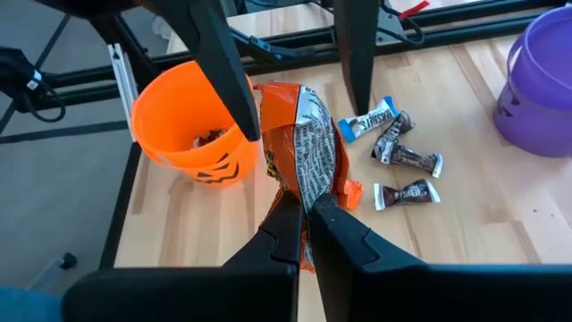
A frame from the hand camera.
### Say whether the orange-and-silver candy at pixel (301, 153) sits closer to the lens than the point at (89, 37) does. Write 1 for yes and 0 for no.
1

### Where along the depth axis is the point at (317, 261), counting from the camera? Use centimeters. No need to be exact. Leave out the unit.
9

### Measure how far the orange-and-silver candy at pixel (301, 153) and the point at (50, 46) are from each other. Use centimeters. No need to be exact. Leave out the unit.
298

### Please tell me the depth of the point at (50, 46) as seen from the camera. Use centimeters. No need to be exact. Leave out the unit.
226

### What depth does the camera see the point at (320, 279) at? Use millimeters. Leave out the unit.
86

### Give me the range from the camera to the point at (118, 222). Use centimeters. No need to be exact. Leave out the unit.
41

